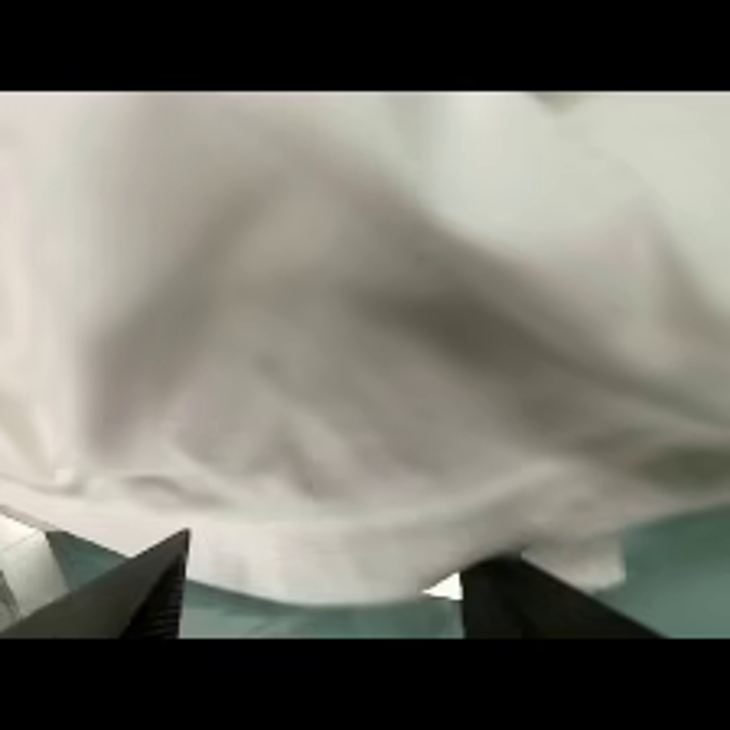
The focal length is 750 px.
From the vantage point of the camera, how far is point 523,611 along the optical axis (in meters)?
0.151

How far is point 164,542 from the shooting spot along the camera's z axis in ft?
0.605

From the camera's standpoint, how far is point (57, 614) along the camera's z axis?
141 mm
